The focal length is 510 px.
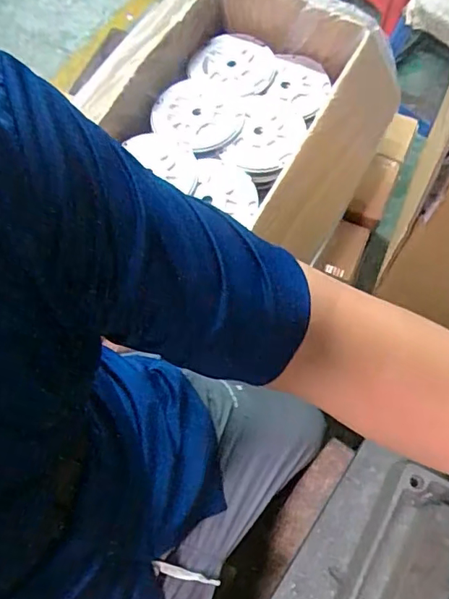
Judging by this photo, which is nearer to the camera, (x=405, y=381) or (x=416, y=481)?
(x=405, y=381)

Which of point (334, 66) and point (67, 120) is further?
point (334, 66)

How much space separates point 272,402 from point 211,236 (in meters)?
0.44

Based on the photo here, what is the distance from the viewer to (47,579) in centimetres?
35.8

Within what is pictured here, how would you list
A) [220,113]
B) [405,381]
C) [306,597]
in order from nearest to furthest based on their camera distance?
1. [405,381]
2. [306,597]
3. [220,113]

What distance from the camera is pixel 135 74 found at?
0.72 meters

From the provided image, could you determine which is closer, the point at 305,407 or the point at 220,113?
the point at 305,407

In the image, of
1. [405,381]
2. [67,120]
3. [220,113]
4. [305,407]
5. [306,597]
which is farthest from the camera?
[220,113]

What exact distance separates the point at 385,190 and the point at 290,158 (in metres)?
0.22

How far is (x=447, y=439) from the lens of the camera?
11.32 inches

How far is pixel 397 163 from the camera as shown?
0.92 meters

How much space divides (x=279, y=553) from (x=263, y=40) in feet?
2.96

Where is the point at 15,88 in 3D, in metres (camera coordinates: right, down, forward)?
(-0.091, -0.091, 0.226)

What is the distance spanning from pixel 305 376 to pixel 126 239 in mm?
147

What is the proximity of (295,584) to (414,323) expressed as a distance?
0.43 m

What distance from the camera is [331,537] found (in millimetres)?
610

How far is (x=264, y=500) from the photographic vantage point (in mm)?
672

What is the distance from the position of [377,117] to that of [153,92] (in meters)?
0.33

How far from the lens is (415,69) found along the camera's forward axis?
1.82m

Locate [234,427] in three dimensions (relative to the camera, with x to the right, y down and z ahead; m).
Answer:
(0.013, 0.167, 0.643)

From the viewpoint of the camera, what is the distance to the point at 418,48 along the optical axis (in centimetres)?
172.9

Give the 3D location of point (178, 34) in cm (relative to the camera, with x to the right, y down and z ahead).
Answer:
(-6.8, -38.2, 77.6)

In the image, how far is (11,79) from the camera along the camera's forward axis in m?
0.23
